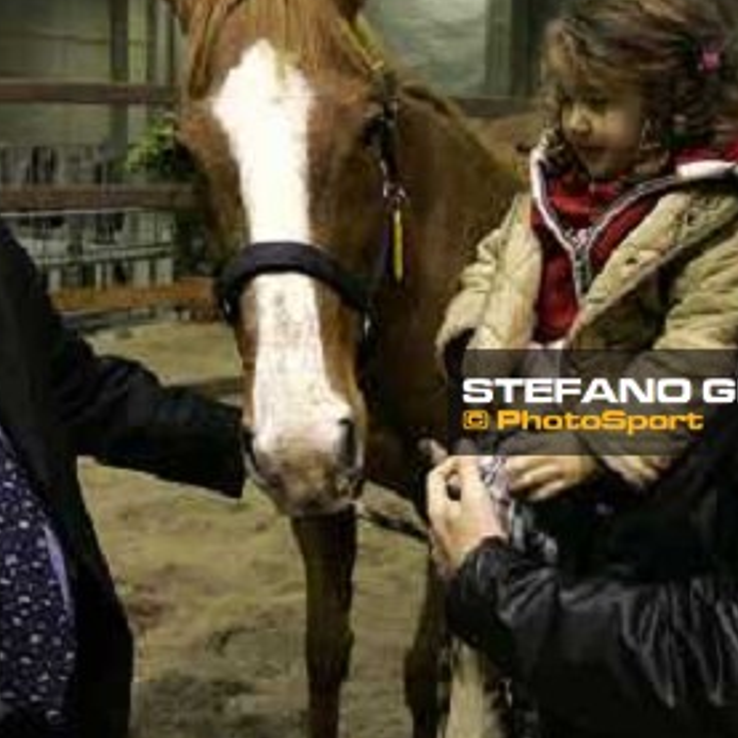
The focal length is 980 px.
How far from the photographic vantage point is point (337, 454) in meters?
0.94

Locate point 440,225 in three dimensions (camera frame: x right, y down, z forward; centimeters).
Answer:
(11, -22, 148)

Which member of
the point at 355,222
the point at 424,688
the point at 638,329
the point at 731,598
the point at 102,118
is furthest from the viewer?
the point at 102,118

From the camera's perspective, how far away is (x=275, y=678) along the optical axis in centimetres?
212

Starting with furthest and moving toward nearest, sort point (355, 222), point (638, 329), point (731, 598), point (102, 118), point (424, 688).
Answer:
point (102, 118) → point (424, 688) → point (355, 222) → point (638, 329) → point (731, 598)

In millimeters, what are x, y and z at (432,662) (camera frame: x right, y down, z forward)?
(106, 500, 1785)

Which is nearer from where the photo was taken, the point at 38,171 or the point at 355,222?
the point at 355,222

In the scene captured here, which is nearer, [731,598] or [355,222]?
[731,598]

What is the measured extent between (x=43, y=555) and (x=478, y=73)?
1.62 metres

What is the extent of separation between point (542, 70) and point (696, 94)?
0.14 meters

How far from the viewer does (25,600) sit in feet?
3.13

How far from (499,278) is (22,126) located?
69.7 inches

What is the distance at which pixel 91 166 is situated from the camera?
2.62 metres

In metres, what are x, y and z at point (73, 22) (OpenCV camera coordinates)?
(-0.58, -0.68, 1.81)

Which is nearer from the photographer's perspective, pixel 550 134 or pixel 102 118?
pixel 550 134

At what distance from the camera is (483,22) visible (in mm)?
1867

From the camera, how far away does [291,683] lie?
211 cm

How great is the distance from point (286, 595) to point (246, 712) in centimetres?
46

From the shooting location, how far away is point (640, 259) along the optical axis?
0.86 m

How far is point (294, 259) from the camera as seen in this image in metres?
0.98

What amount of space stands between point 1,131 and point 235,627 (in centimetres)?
132

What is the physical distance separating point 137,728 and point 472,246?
3.69 ft

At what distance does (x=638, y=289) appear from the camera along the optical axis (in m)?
0.87
